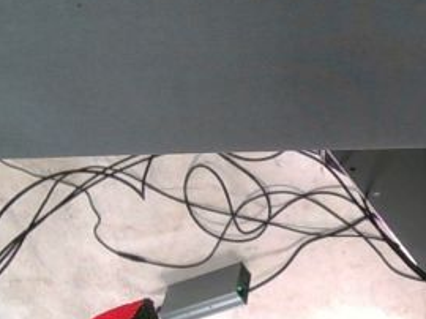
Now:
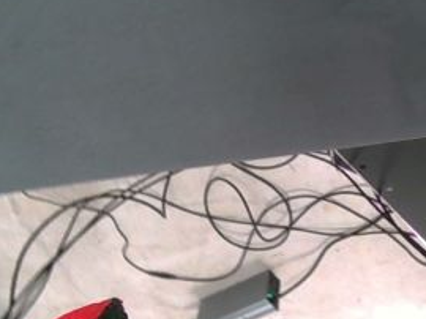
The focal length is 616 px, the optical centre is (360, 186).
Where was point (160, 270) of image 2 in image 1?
[130, 252]
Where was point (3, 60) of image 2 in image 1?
[61, 21]
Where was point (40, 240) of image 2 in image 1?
[11, 210]
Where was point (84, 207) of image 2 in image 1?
[61, 181]
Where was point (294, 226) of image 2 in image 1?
[272, 221]
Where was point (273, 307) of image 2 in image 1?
[242, 300]
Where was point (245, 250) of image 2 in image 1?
[219, 240]
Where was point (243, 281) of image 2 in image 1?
[214, 271]
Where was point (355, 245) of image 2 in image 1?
[331, 246]
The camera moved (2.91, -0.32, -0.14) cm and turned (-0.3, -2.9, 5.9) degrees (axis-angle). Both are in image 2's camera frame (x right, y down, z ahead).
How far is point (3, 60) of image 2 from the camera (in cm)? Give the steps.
Match in image 1: (61, 21)
Lens distortion: too large to triangulate
Estimated depth ≈ 21.6 cm
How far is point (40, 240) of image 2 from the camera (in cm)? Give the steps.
Match in image 1: (11, 210)
Lens distortion: too large to triangulate
Estimated depth ≈ 129.6 cm
